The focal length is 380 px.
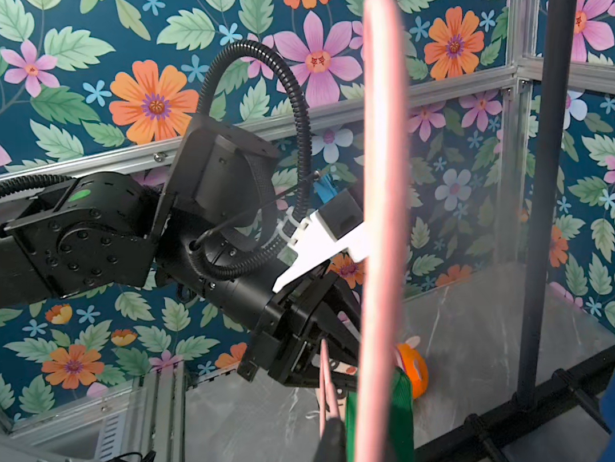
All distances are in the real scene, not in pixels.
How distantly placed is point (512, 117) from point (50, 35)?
741mm

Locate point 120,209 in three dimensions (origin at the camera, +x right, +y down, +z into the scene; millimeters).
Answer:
(-127, -15, 280)

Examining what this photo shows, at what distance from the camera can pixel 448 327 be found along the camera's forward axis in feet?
2.31

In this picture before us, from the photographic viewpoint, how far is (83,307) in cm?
69.2

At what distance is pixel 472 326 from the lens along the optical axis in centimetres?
69.5

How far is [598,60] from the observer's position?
529 mm

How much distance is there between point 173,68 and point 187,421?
1.711ft

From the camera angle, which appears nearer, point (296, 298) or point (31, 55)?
point (296, 298)

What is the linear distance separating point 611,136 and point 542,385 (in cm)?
36.3

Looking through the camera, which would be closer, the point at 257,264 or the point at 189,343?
the point at 257,264

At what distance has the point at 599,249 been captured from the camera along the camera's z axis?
0.61 metres

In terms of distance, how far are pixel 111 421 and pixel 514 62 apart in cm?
92.0

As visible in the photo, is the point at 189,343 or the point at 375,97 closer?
the point at 375,97

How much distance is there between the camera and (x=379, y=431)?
6.6 cm

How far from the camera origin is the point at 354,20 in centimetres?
58.6

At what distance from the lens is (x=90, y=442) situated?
0.68 meters

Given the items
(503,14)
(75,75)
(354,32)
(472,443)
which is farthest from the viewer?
(503,14)

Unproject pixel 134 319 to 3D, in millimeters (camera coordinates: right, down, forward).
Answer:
(-302, 145, 725)

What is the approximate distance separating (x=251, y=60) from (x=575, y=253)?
645 millimetres

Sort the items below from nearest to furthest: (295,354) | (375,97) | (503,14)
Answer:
(375,97), (295,354), (503,14)

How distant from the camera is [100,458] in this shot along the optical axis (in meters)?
0.65

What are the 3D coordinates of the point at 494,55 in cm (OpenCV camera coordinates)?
(34.4, -29.9, 66.1)

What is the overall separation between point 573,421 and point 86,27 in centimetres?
82.1
